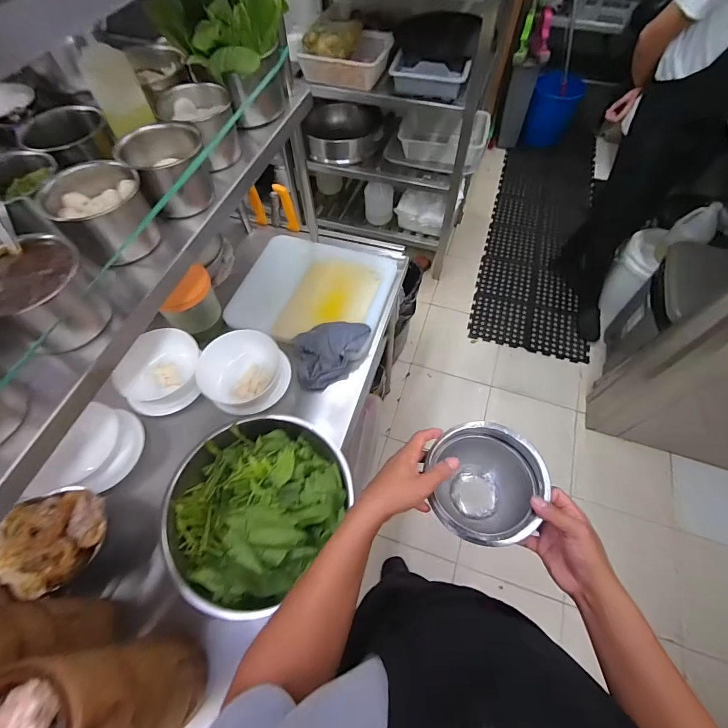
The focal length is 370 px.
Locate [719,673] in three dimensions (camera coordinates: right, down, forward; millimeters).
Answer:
(1326, 1151, 1392)

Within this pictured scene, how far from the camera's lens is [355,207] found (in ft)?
7.472

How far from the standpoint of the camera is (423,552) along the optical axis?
61.02 inches

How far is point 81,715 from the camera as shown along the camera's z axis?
0.365 metres

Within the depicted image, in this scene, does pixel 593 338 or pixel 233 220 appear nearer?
pixel 233 220

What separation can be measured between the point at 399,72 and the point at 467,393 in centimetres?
142.6

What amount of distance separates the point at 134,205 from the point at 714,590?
217.1 centimetres

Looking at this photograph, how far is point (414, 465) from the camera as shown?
1.733 feet

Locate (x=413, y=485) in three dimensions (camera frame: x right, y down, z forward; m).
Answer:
(0.069, 0.169, 0.518)

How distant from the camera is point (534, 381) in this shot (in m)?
1.962

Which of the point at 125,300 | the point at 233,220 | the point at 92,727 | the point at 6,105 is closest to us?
the point at 92,727

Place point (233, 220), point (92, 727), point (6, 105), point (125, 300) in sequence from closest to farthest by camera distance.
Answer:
point (92, 727) → point (125, 300) → point (233, 220) → point (6, 105)

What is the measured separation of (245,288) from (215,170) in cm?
42.0

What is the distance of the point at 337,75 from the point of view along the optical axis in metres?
1.530

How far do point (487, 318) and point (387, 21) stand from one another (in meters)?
1.471

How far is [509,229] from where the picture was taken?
254.8 cm

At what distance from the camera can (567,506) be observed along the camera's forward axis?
0.527 metres

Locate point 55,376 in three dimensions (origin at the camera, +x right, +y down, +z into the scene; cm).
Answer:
(-41.2, 1.7, 50.0)

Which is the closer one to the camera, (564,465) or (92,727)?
(92,727)

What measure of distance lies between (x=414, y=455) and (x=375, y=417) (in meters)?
0.794

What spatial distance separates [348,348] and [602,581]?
628 millimetres

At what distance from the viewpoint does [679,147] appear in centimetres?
152.3
